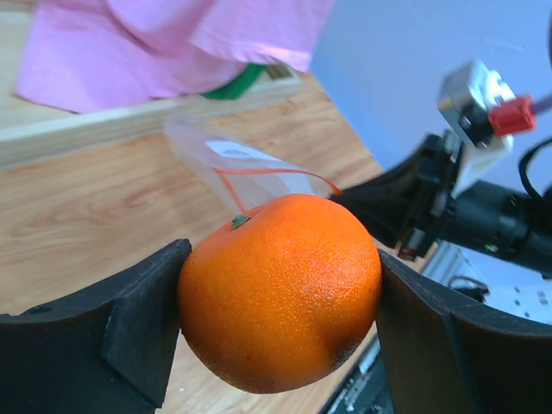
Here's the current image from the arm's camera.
The width across the orange works out to 6.9 centimeters.
The orange sits 9.6 centimeters from the camera.
